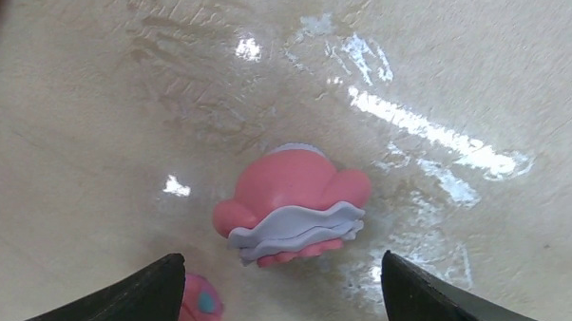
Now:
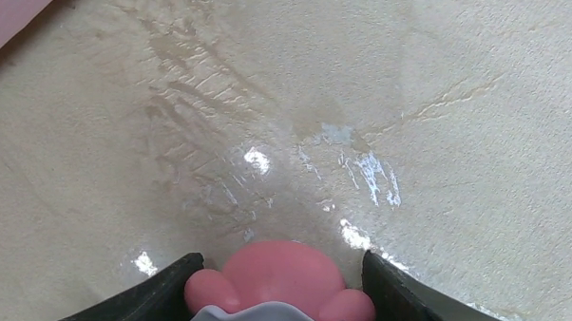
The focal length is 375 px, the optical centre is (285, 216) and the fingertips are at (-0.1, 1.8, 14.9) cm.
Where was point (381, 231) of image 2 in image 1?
[380, 108]
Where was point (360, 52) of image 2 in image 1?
out of view
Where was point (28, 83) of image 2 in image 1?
[16, 61]
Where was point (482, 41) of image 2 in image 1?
out of view
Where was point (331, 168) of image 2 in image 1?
[320, 61]
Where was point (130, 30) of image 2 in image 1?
out of view
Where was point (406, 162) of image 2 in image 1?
[391, 34]
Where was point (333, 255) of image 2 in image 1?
[340, 143]
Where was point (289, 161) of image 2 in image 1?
[280, 66]
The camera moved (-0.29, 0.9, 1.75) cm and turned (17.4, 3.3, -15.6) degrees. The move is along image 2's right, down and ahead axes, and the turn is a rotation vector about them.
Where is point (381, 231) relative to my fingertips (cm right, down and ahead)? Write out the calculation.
In image 1: (380, 108)
Lens distortion: small
Corrected for the turn = (380, 108) rotated by (-17.4, -3.3, 15.6) degrees = (364, 249)
Disparity in y = 249 - 231 = 18 px
Pixels from centre = 249 - 216 = 33 px
Depth = (focal length * move down - pixels from centre * move ahead) / disparity = (375 * 0.9 - 33 * 1.75) / 18 = (337.5 - 57.75) / 18 = 279.75 / 18 = 15.5 cm
Right of the camera = (x - centre x) * depth / focal length = (381 - 285) * 15.5 / 375 = 4.0 cm
Down from the camera = (y - centre y) * depth / focal length = (231 - 216) * 15.5 / 375 = 0.6 cm
Offset = (right, down, depth) - fingertips = (4.0, 0.6, 15.5) - (-0.1, 1.8, 14.9) = (4.1, -1.2, 0.6) cm
Would the fingertips close on that exact spot? maybe
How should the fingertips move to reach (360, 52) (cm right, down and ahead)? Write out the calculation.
In image 1: out of view, so can't triangulate
Estimated depth ≈ 15.8 cm
Right of the camera = (x - centre x) * depth / focal length = (360 - 285) * 15.8 / 375 = 3.2 cm
Down from the camera = (y - centre y) * depth / focal length = (52 - 216) * 15.8 / 375 = -6.9 cm
Offset = (right, down, depth) - fingertips = (3.2, -6.9, 15.8) - (-0.1, 1.8, 14.9) = (3.3, -8.7, 0.9) cm
Would the fingertips close on that exact spot? no
